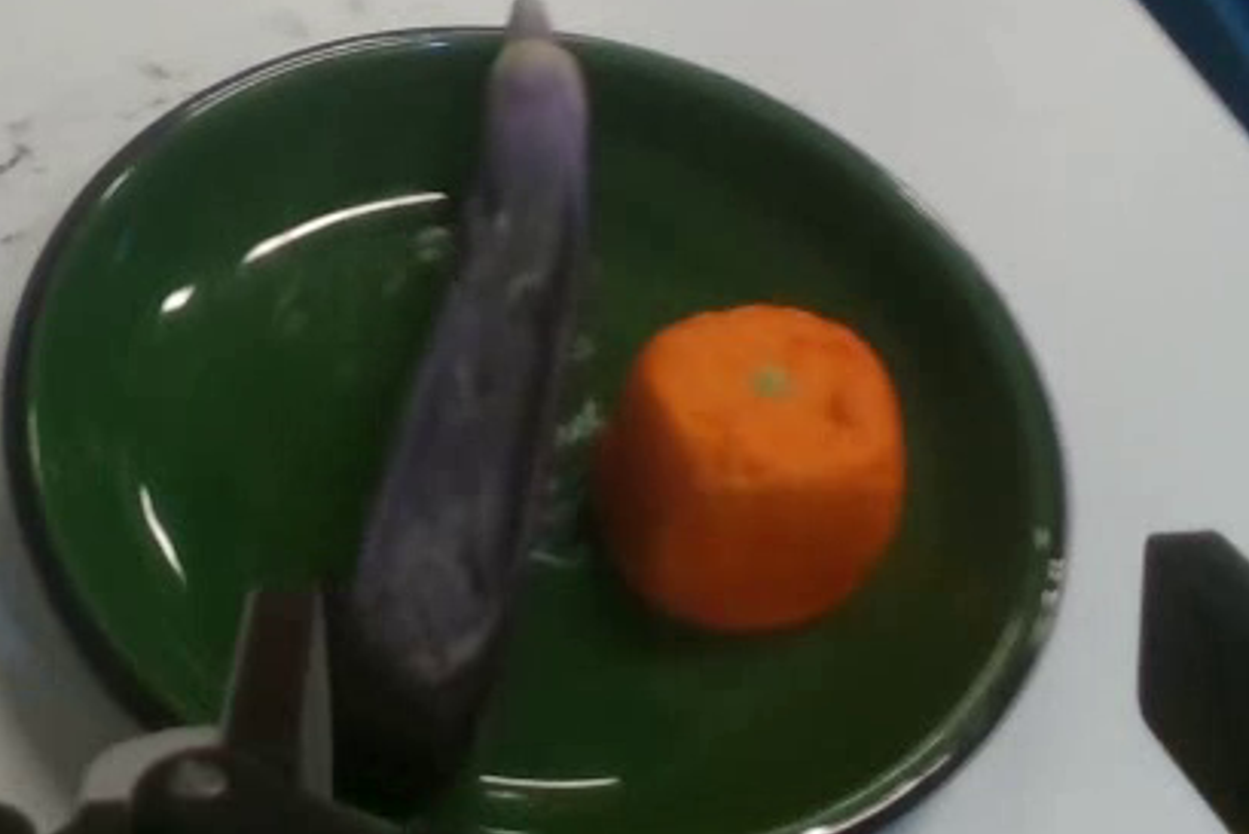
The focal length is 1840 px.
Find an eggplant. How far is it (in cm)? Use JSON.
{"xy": [419, 621], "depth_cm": 34.3}
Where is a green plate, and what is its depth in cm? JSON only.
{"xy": [230, 300], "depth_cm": 43.6}
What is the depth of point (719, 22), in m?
0.526
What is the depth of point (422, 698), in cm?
33.8
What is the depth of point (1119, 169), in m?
0.501
